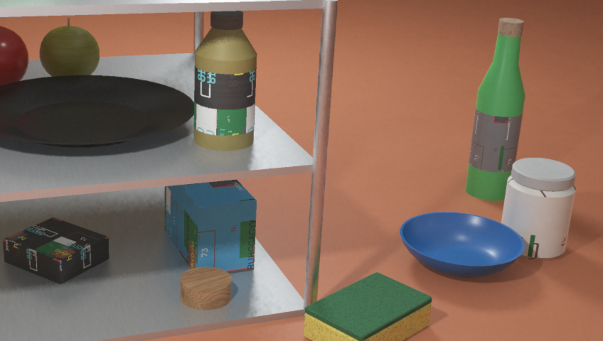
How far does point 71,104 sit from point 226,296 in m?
0.260

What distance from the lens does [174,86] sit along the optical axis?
106.0 centimetres

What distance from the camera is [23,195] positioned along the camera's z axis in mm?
762

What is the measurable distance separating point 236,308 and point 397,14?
1.503m

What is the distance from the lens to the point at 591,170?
1.337 m

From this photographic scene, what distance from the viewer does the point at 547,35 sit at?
2.157 m

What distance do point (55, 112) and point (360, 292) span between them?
1.163 ft

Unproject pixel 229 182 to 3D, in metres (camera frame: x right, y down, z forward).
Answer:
(-0.077, 0.012, 0.989)

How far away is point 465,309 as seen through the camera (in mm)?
941

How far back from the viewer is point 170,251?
1.007 meters

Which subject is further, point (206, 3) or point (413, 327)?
point (413, 327)

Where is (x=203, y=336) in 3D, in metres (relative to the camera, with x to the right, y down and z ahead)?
(-0.091, 0.155, 0.867)

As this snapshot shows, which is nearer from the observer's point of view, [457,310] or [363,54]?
[457,310]

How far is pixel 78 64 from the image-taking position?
102.5cm

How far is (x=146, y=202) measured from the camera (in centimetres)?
112.5

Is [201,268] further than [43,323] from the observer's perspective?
Yes

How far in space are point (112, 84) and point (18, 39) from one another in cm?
11.0

